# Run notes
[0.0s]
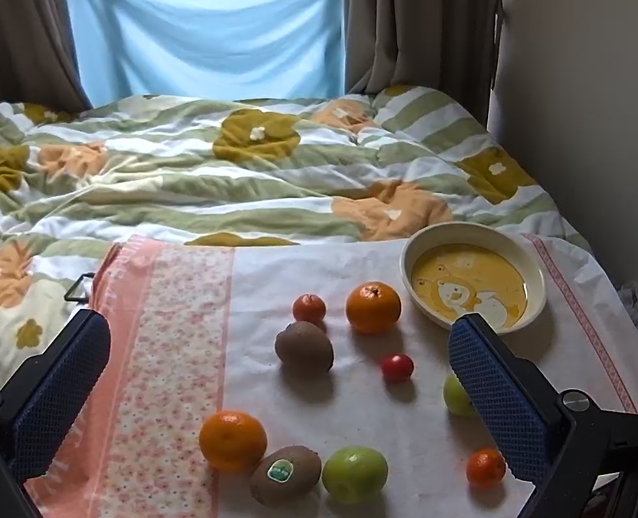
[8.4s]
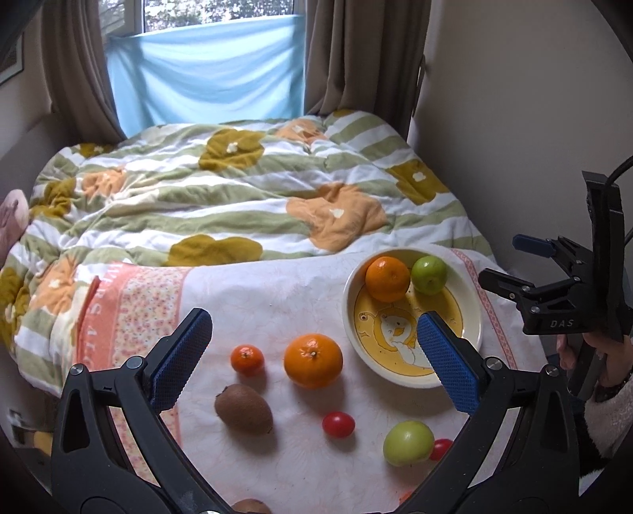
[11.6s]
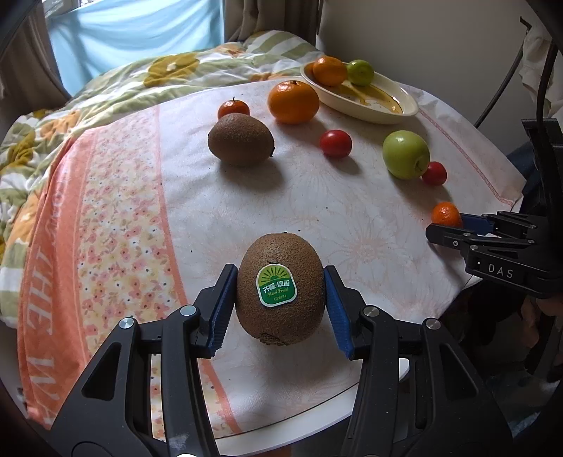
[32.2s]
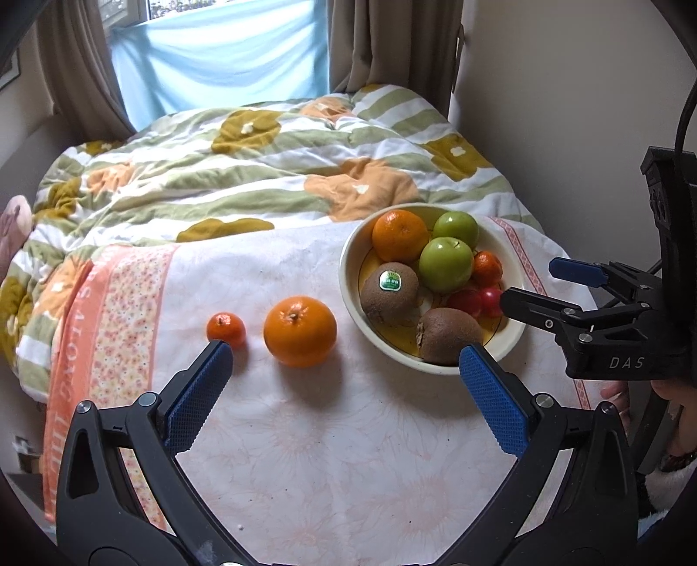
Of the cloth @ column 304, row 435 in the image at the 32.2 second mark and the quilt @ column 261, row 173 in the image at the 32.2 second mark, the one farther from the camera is the quilt.
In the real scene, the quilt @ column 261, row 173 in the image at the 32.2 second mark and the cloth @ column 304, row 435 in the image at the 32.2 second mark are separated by 65.2 cm, point to point.
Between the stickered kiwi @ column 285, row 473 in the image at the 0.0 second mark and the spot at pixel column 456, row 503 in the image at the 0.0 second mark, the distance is 15.8 cm.
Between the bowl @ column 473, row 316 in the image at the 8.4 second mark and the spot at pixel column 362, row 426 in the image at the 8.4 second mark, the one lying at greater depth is the bowl @ column 473, row 316 in the image at the 8.4 second mark.
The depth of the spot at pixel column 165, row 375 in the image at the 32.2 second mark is 20.4 cm.
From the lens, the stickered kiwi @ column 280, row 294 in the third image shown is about 9.2 cm away.
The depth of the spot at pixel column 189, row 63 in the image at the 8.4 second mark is 91.8 cm.
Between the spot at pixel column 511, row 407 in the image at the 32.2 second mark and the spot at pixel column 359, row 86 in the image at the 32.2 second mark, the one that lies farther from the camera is the spot at pixel column 359, row 86 in the image at the 32.2 second mark.
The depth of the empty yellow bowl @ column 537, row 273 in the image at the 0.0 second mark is 47.6 cm.
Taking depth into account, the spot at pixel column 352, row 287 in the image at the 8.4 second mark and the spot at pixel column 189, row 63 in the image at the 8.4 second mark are 139.7 cm apart.
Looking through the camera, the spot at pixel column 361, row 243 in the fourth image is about 27.9 cm away.
